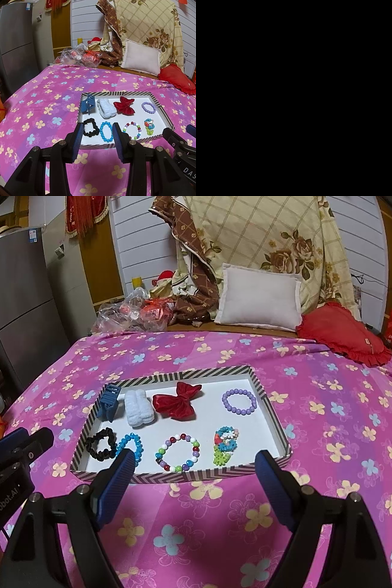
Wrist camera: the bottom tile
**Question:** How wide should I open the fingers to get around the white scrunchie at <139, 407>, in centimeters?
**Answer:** 4.6

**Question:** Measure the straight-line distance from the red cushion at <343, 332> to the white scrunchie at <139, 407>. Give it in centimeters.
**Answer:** 69.8

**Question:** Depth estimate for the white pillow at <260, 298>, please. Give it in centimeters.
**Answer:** 69.8

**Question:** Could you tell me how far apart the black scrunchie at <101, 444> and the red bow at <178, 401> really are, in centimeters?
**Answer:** 16.5

